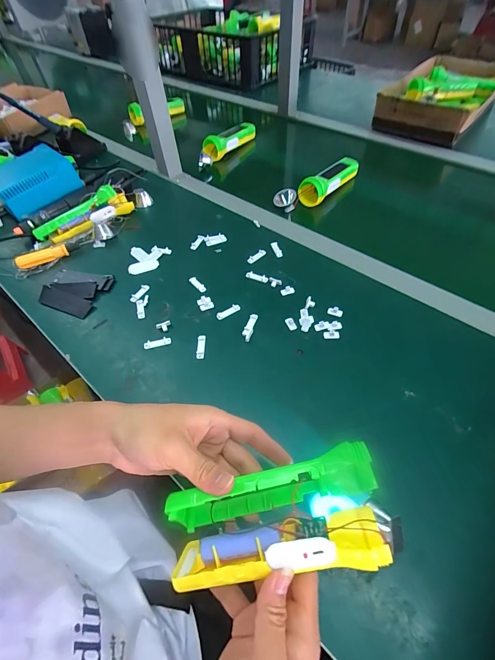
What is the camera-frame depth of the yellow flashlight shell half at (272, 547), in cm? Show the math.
Edges: (180, 558), (401, 534)
Physical size across the view ≈ 17.0 cm
Apparent size = sqrt((401 - 180)^2 + (558 - 534)^2) = 222 px
Focal length ≈ 310 px
Depth = focal length * physical size / apparent size = 310 * 17.0 / 222 = 23.7 cm
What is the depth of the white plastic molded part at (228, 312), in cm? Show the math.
Edges: (216, 318), (239, 306)
Physical size across the view ≈ 3.8 cm
Apparent size = sqrt((239 - 216)^2 + (318 - 306)^2) = 26 px
Depth = focal length * physical size / apparent size = 310 * 3.8 / 26 = 45.3 cm
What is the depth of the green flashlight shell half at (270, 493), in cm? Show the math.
Edges: (163, 509), (373, 470)
Physical size across the view ≈ 16.8 cm
Apparent size = sqrt((373 - 163)^2 + (509 - 470)^2) = 214 px
Depth = focal length * physical size / apparent size = 310 * 16.8 / 214 = 24.3 cm
